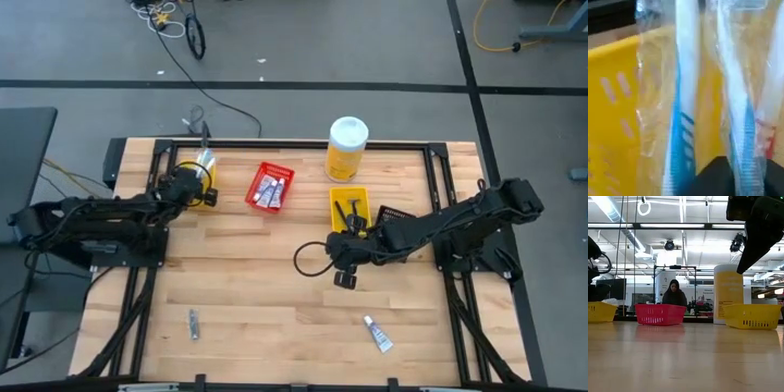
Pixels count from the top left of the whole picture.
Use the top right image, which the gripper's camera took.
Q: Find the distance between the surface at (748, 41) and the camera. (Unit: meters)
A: 0.115
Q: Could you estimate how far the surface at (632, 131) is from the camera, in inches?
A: 6.2
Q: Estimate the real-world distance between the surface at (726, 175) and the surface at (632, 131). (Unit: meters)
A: 0.079
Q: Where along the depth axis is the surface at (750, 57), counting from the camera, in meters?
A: 0.112
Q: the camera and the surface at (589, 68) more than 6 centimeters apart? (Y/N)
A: Y.
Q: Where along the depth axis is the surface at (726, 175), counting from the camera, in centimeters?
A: 8.8
